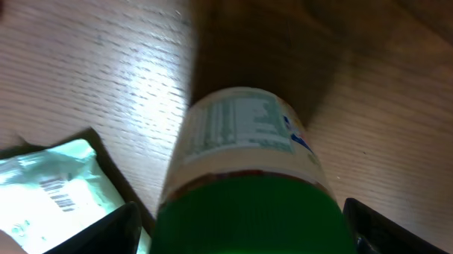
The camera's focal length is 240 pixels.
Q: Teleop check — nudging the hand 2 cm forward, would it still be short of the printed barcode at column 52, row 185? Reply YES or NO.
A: YES.
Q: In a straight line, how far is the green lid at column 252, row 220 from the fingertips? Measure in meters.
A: The Euclidean distance from the gripper fingertips to the green lid at column 252, row 220 is 0.039 m.
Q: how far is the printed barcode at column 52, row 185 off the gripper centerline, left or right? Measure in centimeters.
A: The left-right offset of the printed barcode at column 52, row 185 with respect to the end effector is 10.2 cm to the left.
